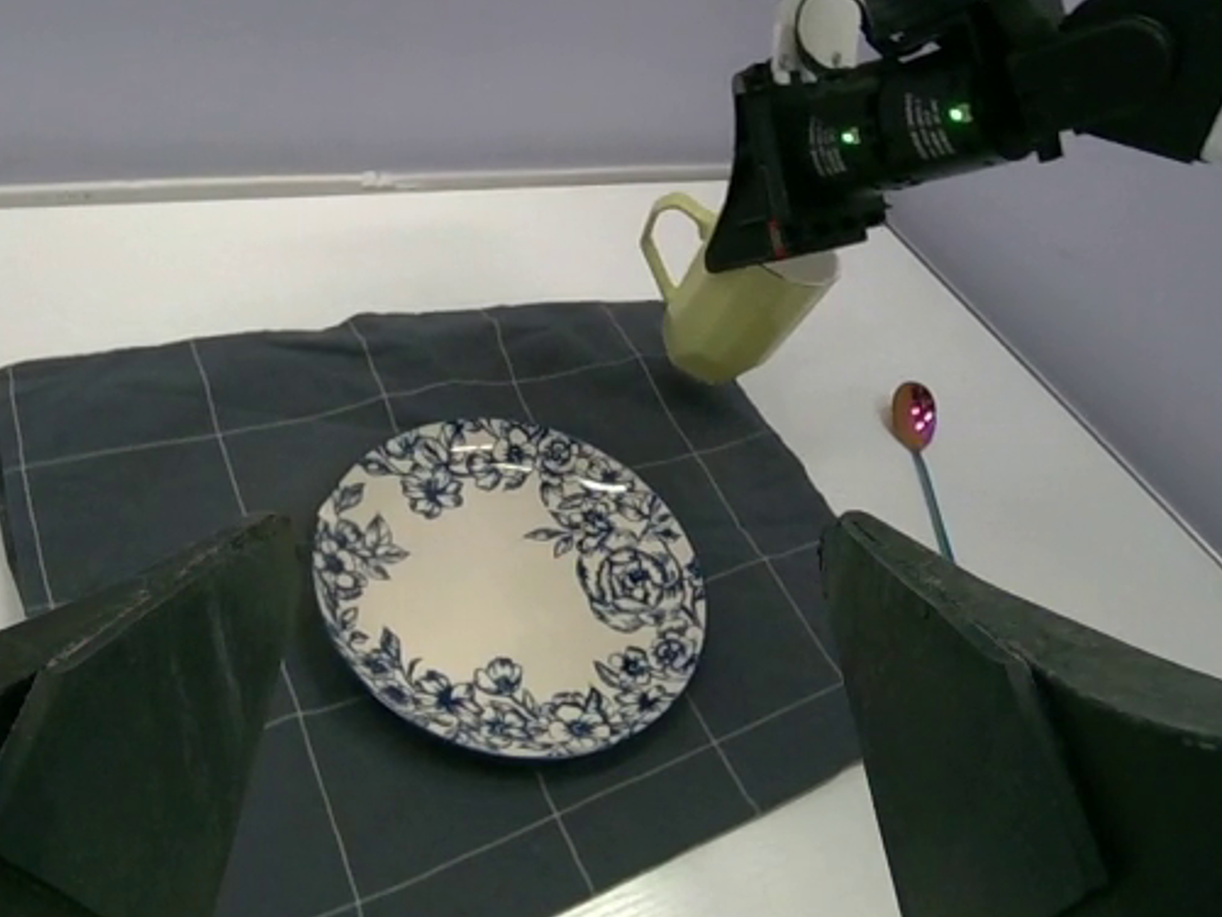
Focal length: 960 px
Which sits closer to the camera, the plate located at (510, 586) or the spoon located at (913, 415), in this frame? Of the spoon located at (913, 415) and the plate located at (510, 586), the one nearer the lens is the plate.
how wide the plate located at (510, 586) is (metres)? The estimated width of the plate located at (510, 586) is 0.211 metres.
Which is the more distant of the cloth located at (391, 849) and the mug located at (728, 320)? Depth comparison of the cloth located at (391, 849) and the mug located at (728, 320): the farther is the mug.
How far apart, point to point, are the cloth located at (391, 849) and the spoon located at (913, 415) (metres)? The real-world distance between the cloth located at (391, 849) and the spoon located at (913, 415) is approximately 0.487 metres.
